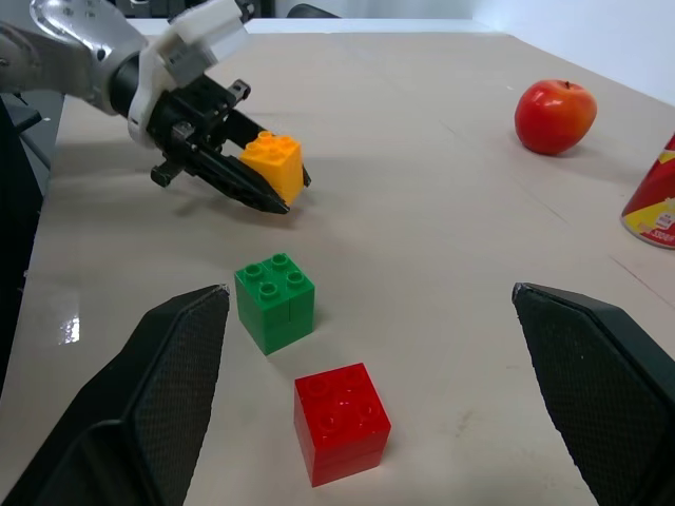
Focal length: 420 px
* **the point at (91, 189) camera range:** 12.3 inches.
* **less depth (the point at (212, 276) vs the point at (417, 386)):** The point at (417, 386).
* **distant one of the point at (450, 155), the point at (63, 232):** The point at (450, 155).
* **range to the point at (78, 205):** 11.7 inches.
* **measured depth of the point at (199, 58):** 9.0 inches.
